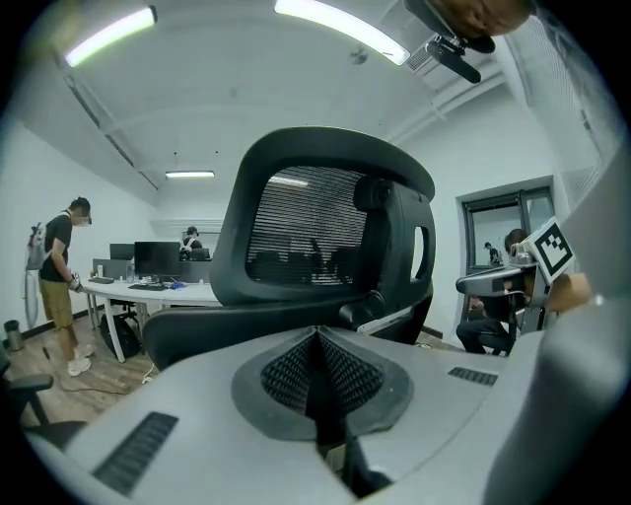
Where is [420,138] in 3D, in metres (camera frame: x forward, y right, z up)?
(1.722, 1.657, 1.830)

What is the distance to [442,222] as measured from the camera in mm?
1595

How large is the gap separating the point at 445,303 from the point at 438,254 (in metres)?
0.639

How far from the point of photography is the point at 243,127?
216.2 centimetres

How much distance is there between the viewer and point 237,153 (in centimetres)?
285.8

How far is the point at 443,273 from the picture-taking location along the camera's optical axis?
5.163ft

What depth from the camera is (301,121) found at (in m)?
2.118

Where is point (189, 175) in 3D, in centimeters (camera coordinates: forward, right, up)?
(246.8, -277.7, 173.1)

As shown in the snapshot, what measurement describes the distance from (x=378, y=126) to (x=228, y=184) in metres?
4.172

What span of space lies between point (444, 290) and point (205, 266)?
288.8cm

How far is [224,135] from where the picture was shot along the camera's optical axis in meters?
2.259

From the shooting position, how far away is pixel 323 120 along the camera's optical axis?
210.6cm

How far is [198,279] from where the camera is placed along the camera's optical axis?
139.1 cm

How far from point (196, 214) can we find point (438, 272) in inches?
220.82

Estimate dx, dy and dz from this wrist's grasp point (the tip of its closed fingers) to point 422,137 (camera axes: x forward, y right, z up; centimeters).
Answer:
(157.9, 166.7, 188.4)

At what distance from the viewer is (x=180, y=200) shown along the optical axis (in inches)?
131.37

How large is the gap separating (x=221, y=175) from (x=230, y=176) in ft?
0.842

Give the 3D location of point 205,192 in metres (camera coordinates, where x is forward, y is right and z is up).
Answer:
(3.609, -3.241, 1.787)

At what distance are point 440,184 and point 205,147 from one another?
4.474 m

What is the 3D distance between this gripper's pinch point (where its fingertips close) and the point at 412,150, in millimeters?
2963
